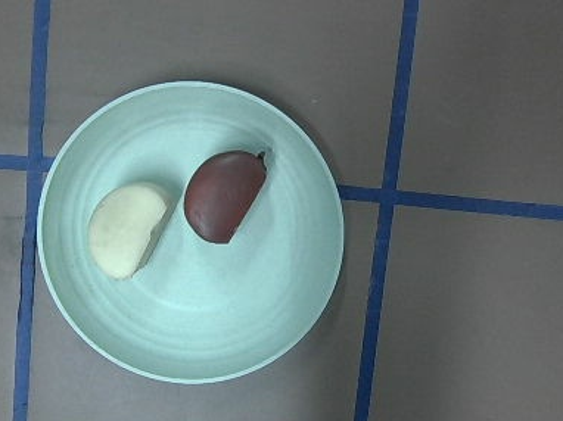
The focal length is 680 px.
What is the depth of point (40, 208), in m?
0.441
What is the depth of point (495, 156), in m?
0.467
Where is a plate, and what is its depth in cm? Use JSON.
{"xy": [207, 312], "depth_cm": 47.5}
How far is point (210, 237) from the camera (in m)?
0.431
